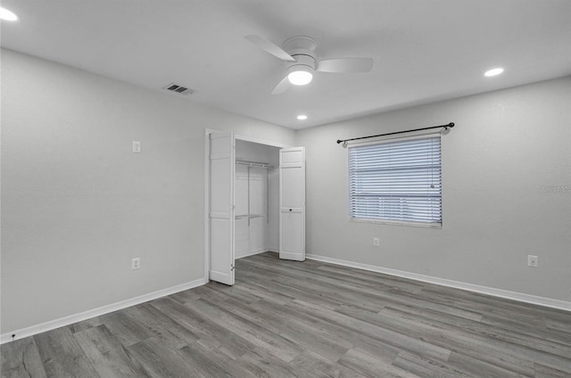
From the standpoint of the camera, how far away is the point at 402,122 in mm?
4086

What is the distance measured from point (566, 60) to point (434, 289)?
285cm

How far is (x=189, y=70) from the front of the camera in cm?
283

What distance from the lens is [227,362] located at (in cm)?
205

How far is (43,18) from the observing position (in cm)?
197

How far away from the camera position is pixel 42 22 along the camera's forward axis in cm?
202

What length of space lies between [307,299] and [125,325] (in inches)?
75.7

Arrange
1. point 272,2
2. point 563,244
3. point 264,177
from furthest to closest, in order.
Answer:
point 264,177, point 563,244, point 272,2

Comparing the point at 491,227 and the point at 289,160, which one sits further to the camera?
the point at 289,160

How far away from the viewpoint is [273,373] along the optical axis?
191cm

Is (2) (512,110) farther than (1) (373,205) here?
No

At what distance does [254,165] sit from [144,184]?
2.41 m

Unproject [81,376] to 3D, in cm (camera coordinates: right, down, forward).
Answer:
(-144, 133, 190)

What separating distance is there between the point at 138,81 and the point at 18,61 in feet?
3.23

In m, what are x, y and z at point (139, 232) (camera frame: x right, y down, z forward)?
(-1.72, 0.51, 3.17)

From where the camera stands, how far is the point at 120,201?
3.03m

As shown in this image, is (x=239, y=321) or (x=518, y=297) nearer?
(x=239, y=321)

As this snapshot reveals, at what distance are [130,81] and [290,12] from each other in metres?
2.17

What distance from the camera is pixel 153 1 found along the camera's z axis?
1.80 metres

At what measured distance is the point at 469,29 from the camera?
2.11 metres

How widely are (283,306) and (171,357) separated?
1267 mm

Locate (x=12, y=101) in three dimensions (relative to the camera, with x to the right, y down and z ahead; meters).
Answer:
(-2.43, -0.78, 2.40)

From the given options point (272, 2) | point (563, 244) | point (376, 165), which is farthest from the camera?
point (376, 165)
